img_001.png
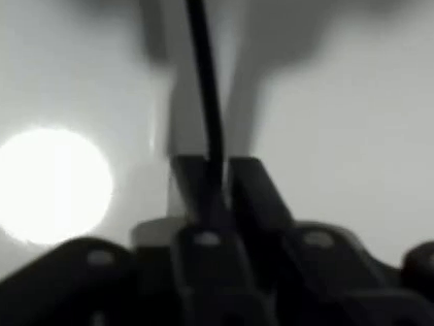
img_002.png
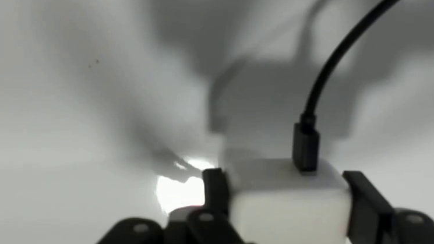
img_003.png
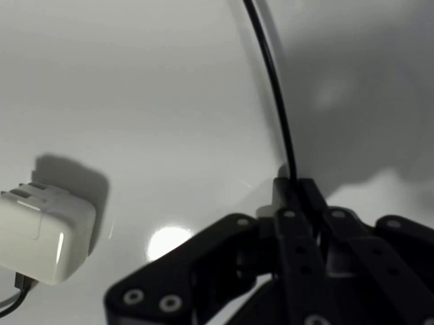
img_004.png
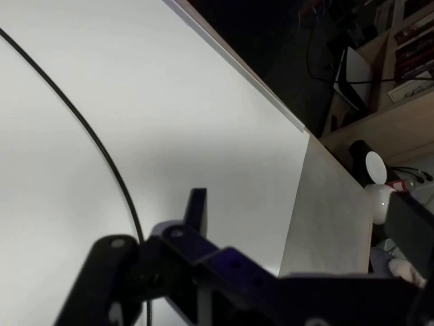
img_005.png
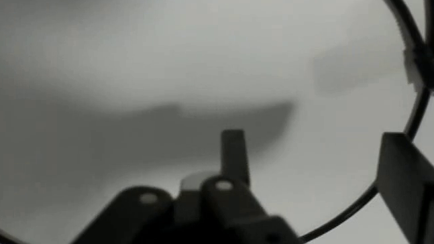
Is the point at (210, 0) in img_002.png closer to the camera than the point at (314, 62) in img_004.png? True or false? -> True
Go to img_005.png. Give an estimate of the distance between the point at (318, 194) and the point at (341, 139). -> 1.6 inches
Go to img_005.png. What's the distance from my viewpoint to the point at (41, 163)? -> 8.7 inches
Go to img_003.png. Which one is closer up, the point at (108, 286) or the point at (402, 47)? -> The point at (402, 47)
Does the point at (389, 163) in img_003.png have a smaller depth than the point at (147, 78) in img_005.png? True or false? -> True
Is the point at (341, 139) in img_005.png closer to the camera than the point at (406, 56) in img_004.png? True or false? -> True
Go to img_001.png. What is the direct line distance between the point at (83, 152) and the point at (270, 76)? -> 1.9 inches
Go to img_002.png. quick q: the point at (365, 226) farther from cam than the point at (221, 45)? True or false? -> False
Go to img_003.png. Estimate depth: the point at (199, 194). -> 7.5 inches
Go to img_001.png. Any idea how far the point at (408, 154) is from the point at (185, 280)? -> 4.2 inches
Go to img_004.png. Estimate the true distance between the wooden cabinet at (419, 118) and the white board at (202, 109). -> 77.6 inches
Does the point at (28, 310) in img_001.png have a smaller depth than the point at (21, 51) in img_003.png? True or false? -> True
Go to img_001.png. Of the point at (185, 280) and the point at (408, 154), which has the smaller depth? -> The point at (185, 280)
